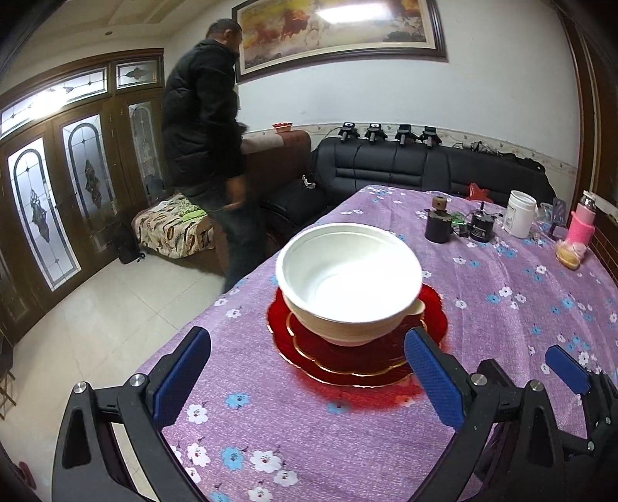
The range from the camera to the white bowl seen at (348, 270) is 28.5 centimeters.
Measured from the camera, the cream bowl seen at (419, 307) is 20.4 centimeters away.
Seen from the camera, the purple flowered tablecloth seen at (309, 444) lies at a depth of 16.1 centimeters.
